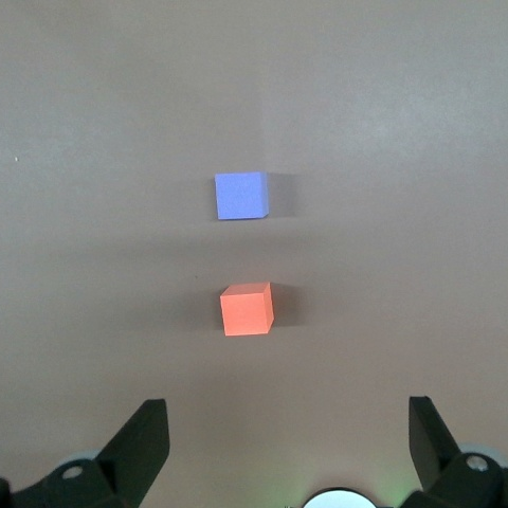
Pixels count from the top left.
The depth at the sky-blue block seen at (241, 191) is 21.1 inches.
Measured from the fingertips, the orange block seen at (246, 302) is 16.4 inches away.
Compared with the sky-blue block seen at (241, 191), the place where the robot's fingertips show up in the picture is lower.
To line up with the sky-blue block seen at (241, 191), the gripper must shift left.
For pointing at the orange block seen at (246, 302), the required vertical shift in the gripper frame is down.
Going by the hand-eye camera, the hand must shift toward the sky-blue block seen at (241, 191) up.
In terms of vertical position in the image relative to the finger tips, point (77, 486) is further down.
